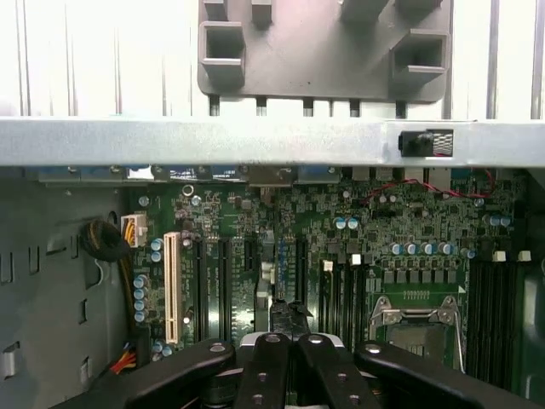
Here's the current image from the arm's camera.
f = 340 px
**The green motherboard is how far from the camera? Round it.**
0.25 m.

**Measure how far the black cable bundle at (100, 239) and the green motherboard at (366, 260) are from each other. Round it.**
0.19 m.

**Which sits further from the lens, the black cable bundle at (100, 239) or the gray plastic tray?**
The gray plastic tray.

